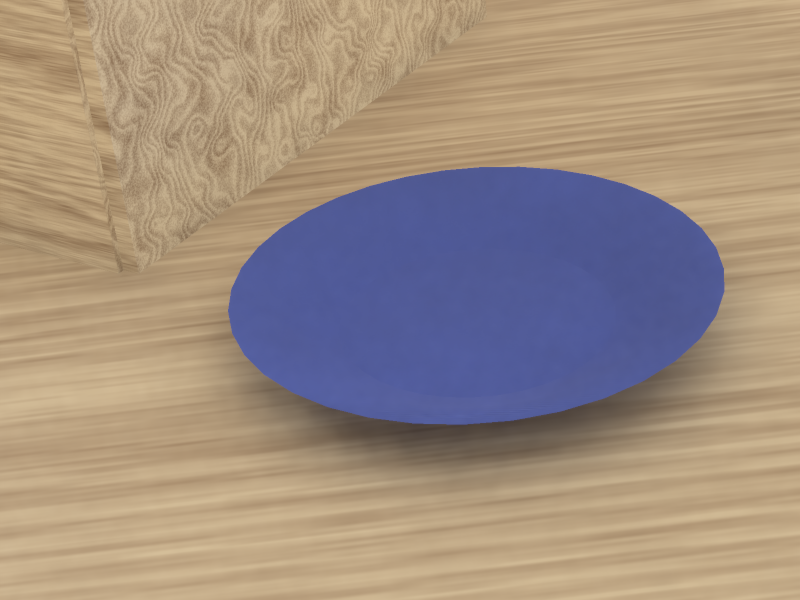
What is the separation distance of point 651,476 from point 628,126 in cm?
28.2

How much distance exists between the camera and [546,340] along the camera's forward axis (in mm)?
640

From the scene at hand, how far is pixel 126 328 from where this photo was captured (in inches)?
26.98

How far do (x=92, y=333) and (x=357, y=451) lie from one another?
0.493 ft

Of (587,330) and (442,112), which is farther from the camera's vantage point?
(442,112)

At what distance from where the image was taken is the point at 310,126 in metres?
0.816

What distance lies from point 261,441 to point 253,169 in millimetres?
211

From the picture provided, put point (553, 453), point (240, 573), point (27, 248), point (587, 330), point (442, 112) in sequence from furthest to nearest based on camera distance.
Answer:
point (442, 112)
point (27, 248)
point (587, 330)
point (553, 453)
point (240, 573)

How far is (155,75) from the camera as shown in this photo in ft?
2.315

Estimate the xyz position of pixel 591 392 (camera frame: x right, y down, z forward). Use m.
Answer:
(0.069, 0.033, 0.581)

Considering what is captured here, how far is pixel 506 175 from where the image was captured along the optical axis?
28.64 inches

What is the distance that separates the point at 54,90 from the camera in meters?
0.688

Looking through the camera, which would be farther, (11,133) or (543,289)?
(11,133)

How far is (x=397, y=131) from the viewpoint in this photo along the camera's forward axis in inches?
32.52

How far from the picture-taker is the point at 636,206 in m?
0.695

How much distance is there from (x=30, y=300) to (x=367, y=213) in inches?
6.02

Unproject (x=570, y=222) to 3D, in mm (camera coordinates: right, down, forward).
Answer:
(74, -34, 704)

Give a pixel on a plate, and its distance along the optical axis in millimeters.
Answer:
(476, 295), 674 millimeters
